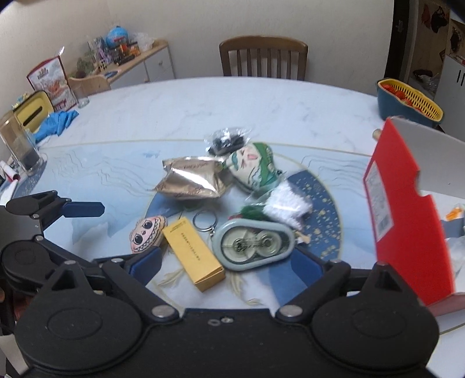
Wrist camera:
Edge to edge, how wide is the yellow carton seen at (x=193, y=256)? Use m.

0.031 m

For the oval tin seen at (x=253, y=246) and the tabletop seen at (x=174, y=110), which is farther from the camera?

the tabletop

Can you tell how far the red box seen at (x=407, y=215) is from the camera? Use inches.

5.9 in

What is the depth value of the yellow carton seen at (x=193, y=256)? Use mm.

196 mm

